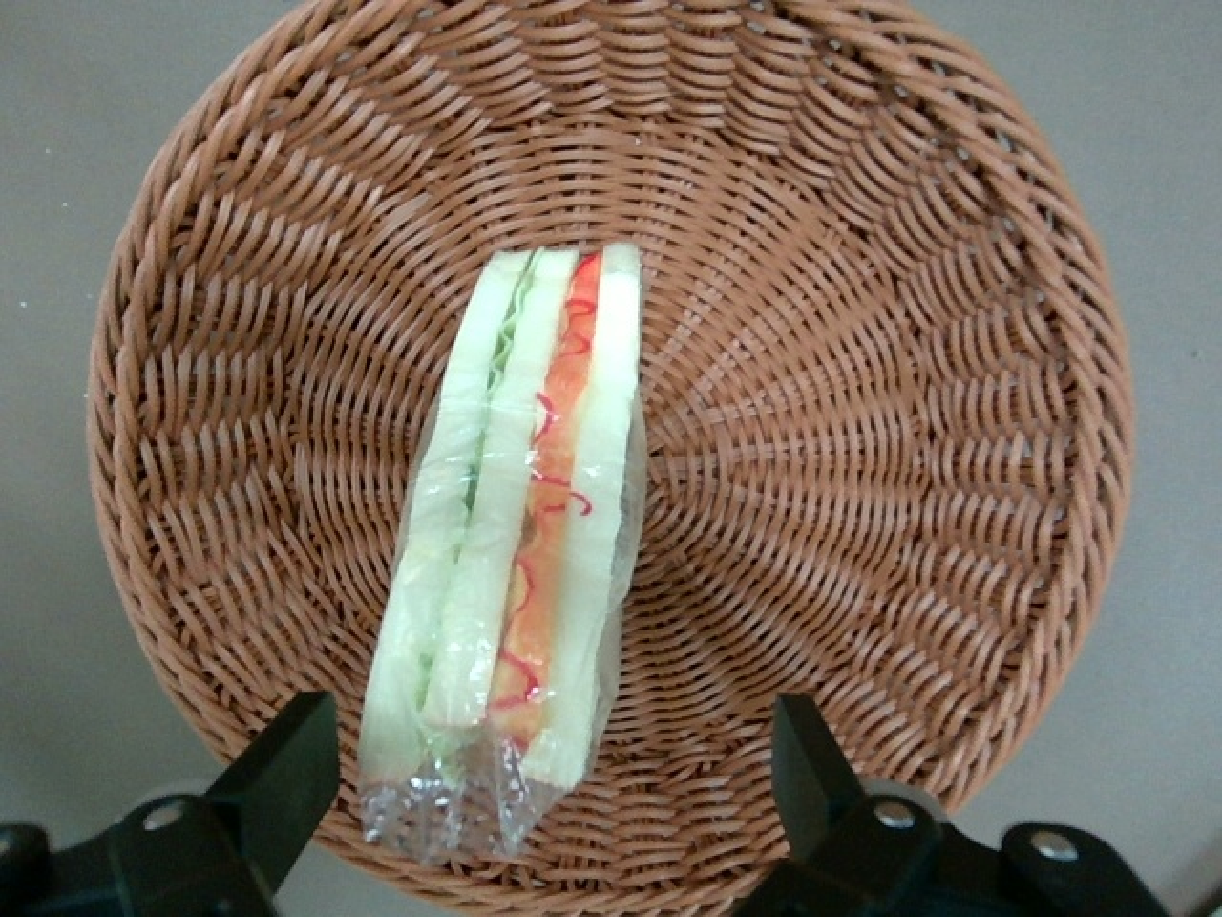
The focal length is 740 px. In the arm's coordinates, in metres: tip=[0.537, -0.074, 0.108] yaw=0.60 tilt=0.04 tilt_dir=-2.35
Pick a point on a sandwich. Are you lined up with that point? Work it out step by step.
Sandwich: at (516, 574)
Going straight down, the gripper lands at: (561, 705)
Offset right in the image ≈ -0.010 m
Offset up in the image ≈ 0.028 m
Image right, in the arm's axes = (cos(yaw), sin(yaw)) = (cos(0.60), sin(0.60)) = (0.825, 0.565)
Image up, in the arm's axes = (-sin(yaw), cos(yaw)) = (-0.565, 0.825)
Move = offset right × image right + offset up × image up = -0.010 × (0.825, 0.565) + 0.028 × (-0.565, 0.825) = (-0.024, 0.017) m
Target = tip + move = (0.537, -0.074) + (-0.024, 0.017) = (0.513, -0.057) m
Length of the move = √((-0.024)² + 0.017²) = 0.029 m
Lined up (within 0.02 m)? 0.029 ≥ 0.02, so no
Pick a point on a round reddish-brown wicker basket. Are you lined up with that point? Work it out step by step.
Round reddish-brown wicker basket: at (896, 383)
Going straight down, the gripper lands at: (561, 705)
Offset right in the image ≈ 0.103 m
Offset up in the image ≈ 0.064 m
Image right, in the arm's axes = (cos(yaw), sin(yaw)) = (cos(0.60), sin(0.60)) = (0.825, 0.565)
Image up, in the arm's axes = (-sin(yaw), cos(yaw)) = (-0.565, 0.825)
Move = offset right × image right + offset up × image up = 0.103 × (0.825, 0.565) + 0.064 × (-0.565, 0.825) = (0.049, 0.111) m
Target = tip + move = (0.537, -0.074) + (0.049, 0.111) = (0.586, 0.037) m
Length of the move = √(0.049² + 0.111²) = 0.121 m
Lined up (within 0.02 m)? 0.121 ≥ 0.02, so no
